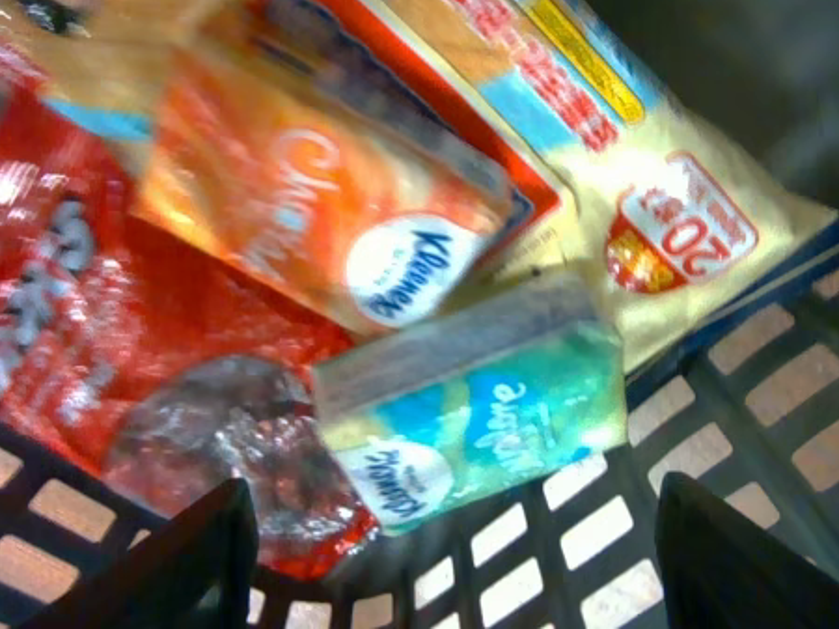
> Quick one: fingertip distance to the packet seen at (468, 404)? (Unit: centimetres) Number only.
4.3
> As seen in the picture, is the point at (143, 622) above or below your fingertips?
below
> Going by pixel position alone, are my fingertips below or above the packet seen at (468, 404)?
below
